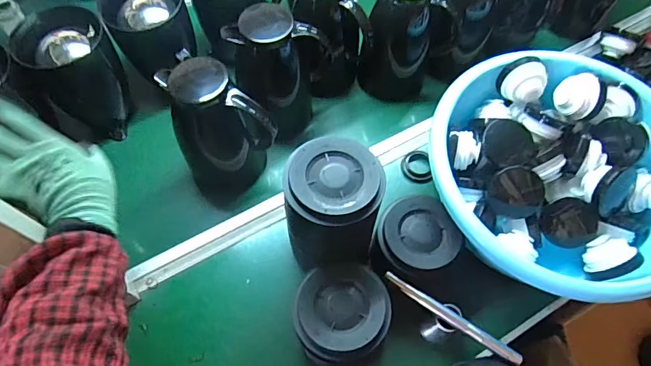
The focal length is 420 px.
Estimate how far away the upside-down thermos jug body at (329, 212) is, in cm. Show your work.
Edge pixels: (334, 136), (334, 263)
Physical span ~ 17.3 cm
Span in pixels = 263 - 136 = 127 px
Distance from the camera = focal length * physical span / span in pixels = 420 * 17.3 / 127 = 57.2 cm
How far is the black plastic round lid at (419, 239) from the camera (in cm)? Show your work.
Edge pixels: (376, 234), (462, 234)
Physical span ~ 12.0 cm
Span in pixels = 462 - 376 = 86 px
Distance from the camera = focal length * physical span / span in pixels = 420 * 12.0 / 86 = 58.6 cm
